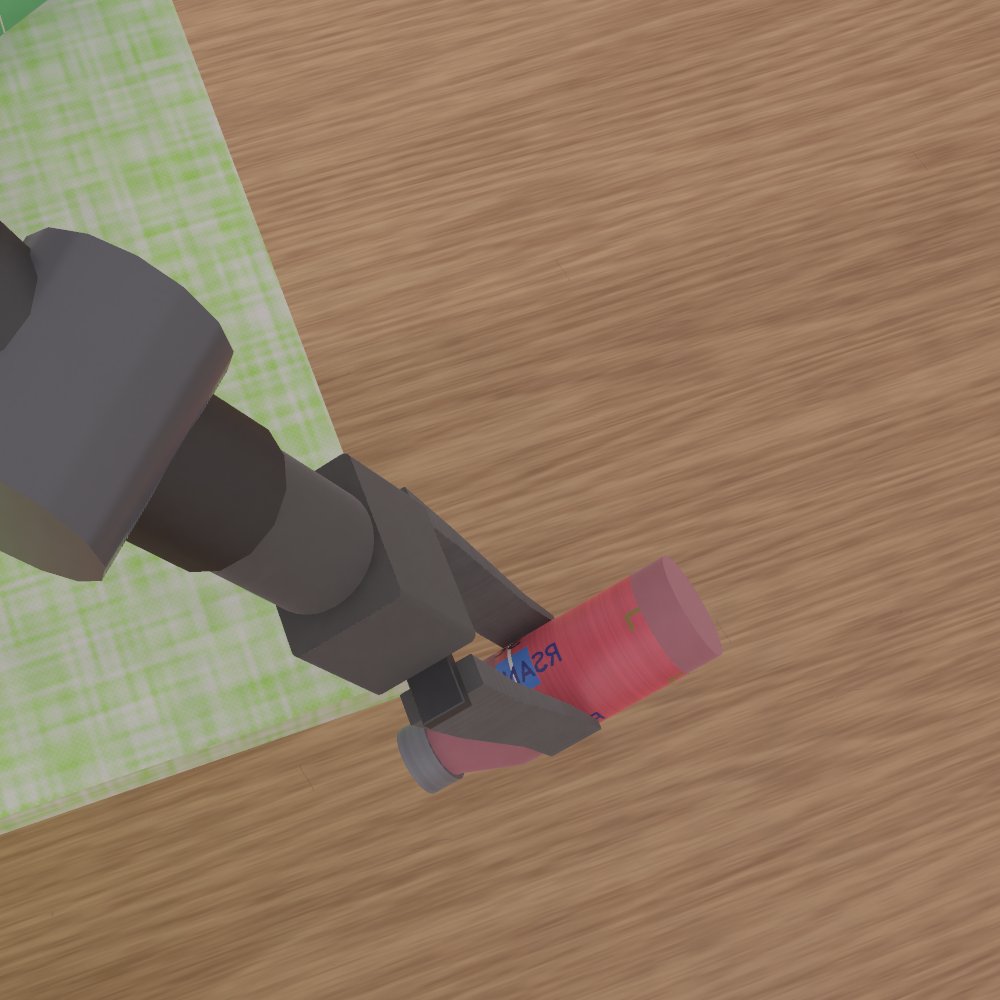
| estimated 3D distance, the bottle located at (584, 666) to point (537, 371) | 1.00 meters |
| the bottle located at (584, 666) distance from viewpoint | 0.70 meters |
| point (564, 877) depth (from camera) | 1.51 meters |
| point (974, 25)–point (564, 877) distance | 0.99 meters |
| point (537, 371) camera distance | 1.69 meters |
| point (862, 188) to point (525, 770) straight line | 0.68 meters |
| distance from point (175, 531) to point (551, 607) | 1.12 meters |
| depth of point (551, 607) | 1.60 meters |
